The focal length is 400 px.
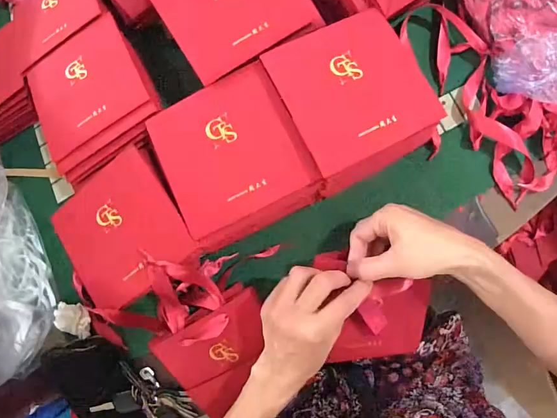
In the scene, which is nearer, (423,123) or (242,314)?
(423,123)

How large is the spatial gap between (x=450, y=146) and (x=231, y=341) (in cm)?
33.9

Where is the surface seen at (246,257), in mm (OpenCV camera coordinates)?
(-38, 56, 460)

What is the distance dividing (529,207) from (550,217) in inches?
16.06

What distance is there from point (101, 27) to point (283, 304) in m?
0.378

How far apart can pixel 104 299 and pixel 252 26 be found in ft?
1.085

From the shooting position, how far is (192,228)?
0.391 m

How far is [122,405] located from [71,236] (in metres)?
0.232

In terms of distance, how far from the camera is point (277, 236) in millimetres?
466

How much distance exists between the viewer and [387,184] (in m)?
0.452

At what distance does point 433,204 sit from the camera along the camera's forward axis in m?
0.439

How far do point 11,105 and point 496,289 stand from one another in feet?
2.014

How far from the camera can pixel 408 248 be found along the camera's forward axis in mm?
341

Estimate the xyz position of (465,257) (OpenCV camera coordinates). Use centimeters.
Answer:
(16.6, 4.5, 32.4)

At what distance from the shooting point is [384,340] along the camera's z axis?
43.4cm

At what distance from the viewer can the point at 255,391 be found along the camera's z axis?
0.359 metres

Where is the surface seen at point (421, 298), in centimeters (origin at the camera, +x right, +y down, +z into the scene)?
(16.3, 10.3, 42.4)

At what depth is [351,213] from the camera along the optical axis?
1.485 feet

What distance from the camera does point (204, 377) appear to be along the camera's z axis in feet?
1.425
